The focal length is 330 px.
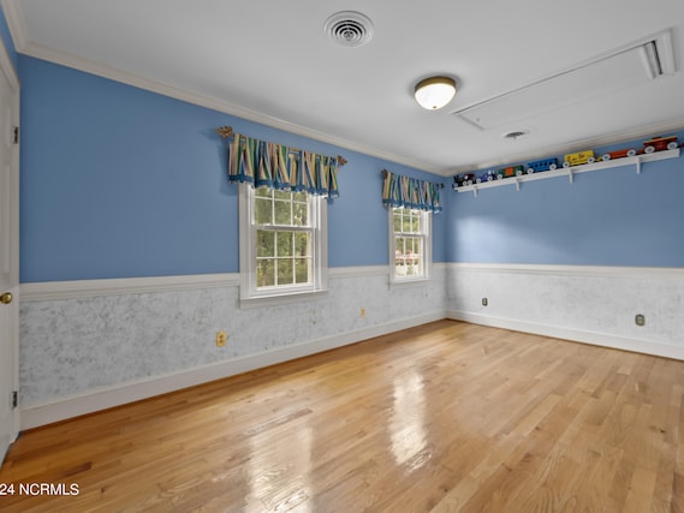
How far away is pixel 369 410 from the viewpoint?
240 cm

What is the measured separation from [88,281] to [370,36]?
261 cm

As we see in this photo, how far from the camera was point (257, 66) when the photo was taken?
250 cm

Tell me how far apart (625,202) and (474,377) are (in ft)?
9.33

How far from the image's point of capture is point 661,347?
3443 millimetres

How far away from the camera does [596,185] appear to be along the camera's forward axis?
390 cm

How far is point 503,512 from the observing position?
1.43m

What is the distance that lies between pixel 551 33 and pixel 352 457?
2.87 m

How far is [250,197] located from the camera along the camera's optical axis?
3.28 meters

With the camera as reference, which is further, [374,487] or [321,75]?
[321,75]

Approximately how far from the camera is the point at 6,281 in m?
2.04

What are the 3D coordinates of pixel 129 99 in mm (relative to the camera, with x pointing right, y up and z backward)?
(-1654, 1230, -2640)

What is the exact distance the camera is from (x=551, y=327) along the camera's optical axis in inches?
168

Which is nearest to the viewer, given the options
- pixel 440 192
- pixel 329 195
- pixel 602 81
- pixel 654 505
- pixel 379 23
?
pixel 654 505

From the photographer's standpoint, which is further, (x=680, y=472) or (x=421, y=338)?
(x=421, y=338)

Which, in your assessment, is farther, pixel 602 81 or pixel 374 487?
pixel 602 81

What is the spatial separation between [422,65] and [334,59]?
0.66 m

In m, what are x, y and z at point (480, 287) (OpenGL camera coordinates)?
(2.19, -0.49, -5.09)

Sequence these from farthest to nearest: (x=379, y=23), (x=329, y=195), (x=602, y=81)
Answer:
(x=329, y=195)
(x=602, y=81)
(x=379, y=23)

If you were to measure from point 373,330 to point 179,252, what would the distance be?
8.33ft

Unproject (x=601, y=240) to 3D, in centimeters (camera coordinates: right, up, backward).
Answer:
(319, 19, -389)

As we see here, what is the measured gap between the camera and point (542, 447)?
6.22ft

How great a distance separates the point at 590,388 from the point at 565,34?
106 inches
